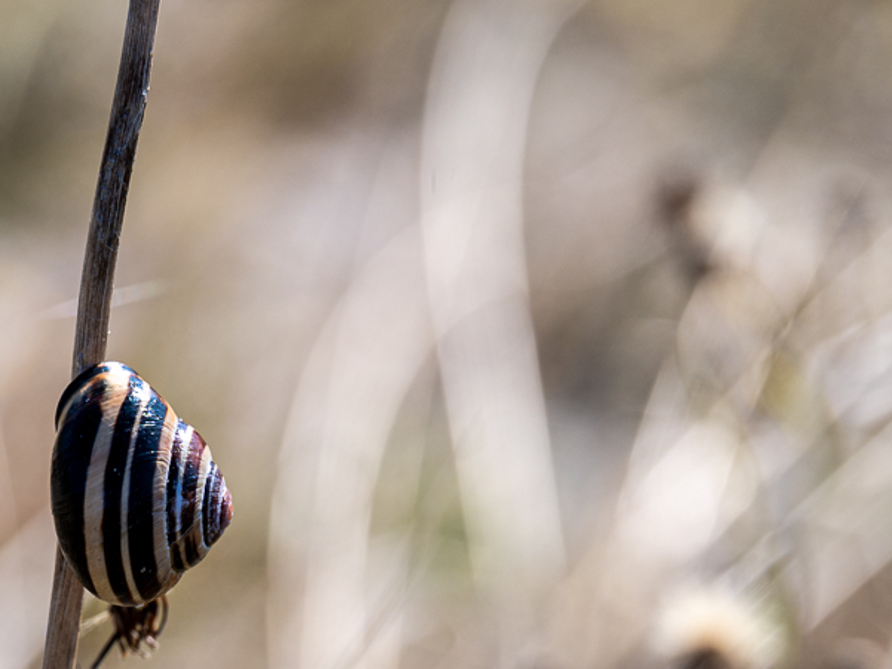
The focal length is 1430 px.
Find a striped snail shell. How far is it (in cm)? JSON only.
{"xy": [131, 488], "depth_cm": 10.4}
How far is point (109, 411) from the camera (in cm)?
10.6
